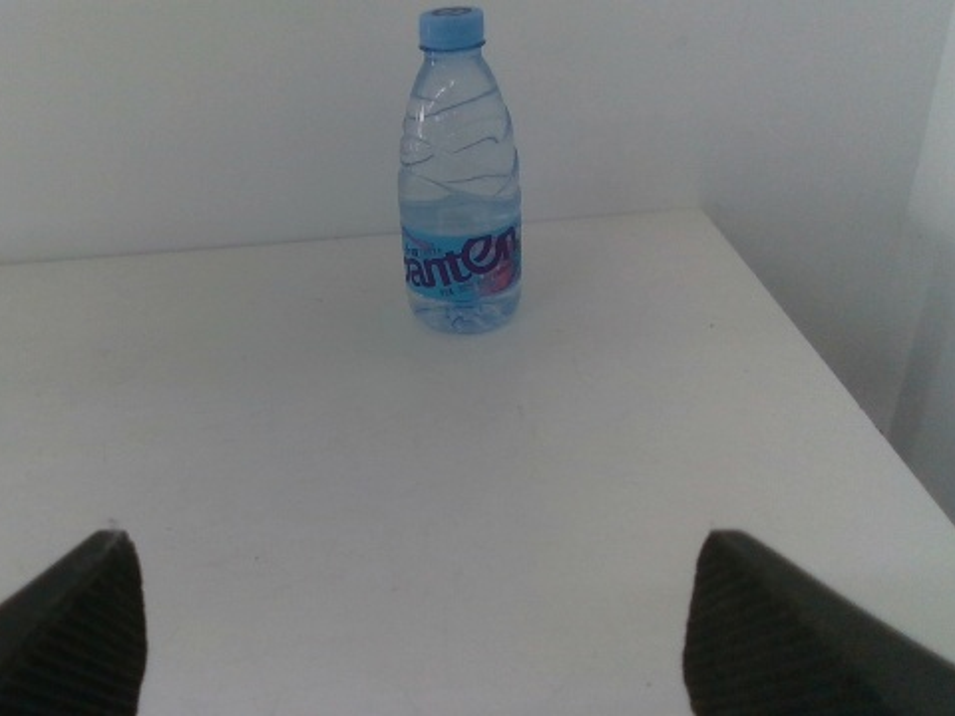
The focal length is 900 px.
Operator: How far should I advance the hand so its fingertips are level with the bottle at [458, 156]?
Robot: 13.9 in
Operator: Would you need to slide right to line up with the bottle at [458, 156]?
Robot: yep
